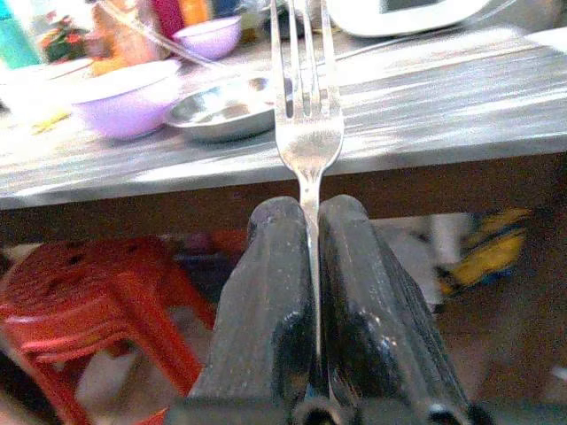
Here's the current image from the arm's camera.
Prompt: Tell me the distance from the viewpoint to the fork near <306, 132>. (in centimeters) Just the number.
Response: 12.2

Prompt: How far away from the viewer does the spot at pixel <128, 112> sit in centimeters? Just the number.
Response: 39.8

Prompt: The spot at pixel <474, 225>: more than 40 cm from the lens or not? Reply YES or NO.
Response: YES

Prompt: How far back from the lens is the spot at pixel <223, 50> in centimeters? Just the number.
Response: 71.1

